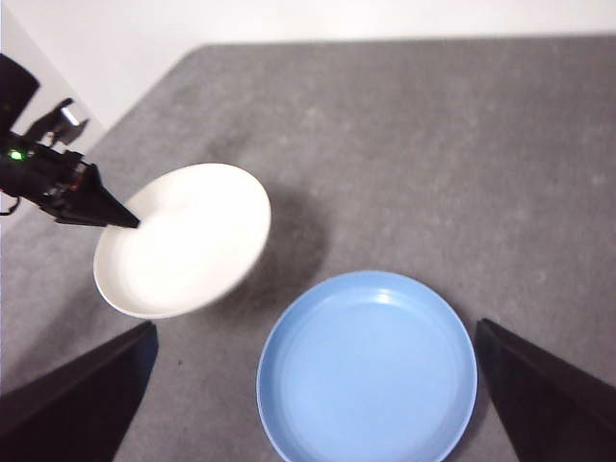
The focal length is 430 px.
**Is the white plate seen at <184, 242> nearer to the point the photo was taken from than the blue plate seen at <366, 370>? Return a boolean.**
False

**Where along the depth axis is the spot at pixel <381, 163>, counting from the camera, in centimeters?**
About 58.5 cm

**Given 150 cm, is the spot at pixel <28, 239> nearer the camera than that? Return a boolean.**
True

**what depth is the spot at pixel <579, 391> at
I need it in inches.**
About 3.2 in

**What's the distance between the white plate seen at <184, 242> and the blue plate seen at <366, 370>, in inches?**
About 9.6 in

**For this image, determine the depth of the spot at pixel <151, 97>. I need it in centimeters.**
About 90.2 cm

